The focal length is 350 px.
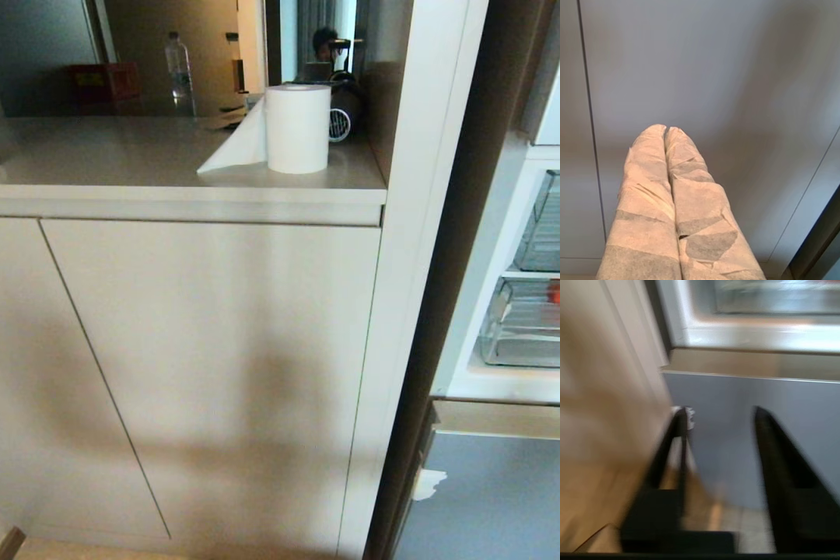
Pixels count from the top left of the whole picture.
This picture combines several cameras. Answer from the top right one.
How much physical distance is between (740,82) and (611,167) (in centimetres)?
30.9

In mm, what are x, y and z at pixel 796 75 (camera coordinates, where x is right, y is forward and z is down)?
(150, 617, -105)

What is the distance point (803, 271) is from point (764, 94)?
0.653 meters

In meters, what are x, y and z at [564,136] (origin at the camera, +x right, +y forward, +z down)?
(-0.260, 0.633, -0.008)

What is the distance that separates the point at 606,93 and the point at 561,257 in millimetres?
603

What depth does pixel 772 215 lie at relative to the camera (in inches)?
35.41

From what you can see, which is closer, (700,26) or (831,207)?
(700,26)

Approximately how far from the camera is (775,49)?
1.891 feet

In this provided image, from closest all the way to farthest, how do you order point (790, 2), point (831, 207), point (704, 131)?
1. point (790, 2)
2. point (704, 131)
3. point (831, 207)

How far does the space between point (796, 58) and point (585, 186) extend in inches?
19.12

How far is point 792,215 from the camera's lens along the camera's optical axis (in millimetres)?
905

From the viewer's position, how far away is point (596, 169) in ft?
2.327

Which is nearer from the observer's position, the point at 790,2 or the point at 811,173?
the point at 790,2

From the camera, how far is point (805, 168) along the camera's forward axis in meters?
0.786

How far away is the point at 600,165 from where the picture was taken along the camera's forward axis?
70.4cm

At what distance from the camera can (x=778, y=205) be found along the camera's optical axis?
0.873m

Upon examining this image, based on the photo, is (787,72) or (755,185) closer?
(787,72)

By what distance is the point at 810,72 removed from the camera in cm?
61.6

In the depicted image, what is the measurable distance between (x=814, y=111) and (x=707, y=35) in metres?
0.257

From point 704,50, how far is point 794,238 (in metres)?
0.632

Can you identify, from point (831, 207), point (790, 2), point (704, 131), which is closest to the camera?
point (790, 2)

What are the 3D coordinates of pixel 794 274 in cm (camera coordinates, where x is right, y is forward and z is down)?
(27.7, 111.9, 41.0)

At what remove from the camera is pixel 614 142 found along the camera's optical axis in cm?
66.4
